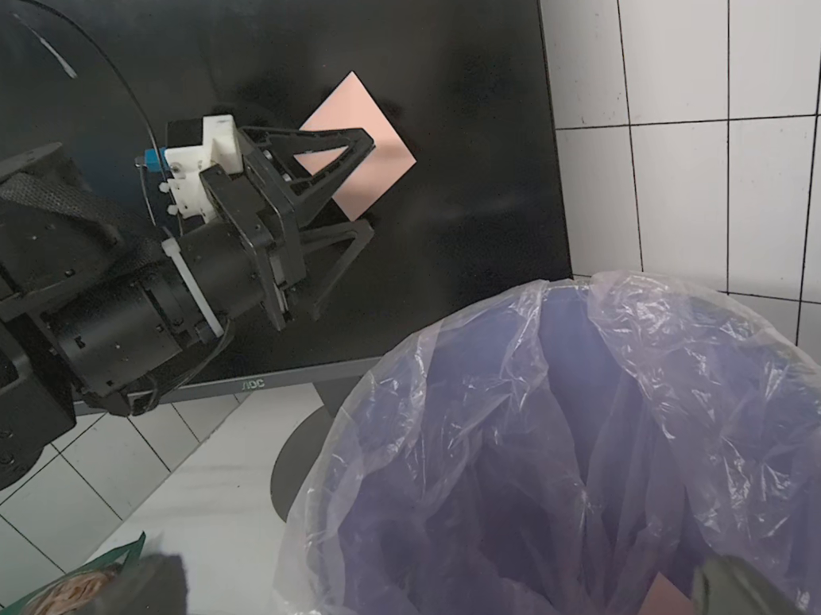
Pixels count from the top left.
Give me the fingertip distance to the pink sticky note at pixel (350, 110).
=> 0.351 m
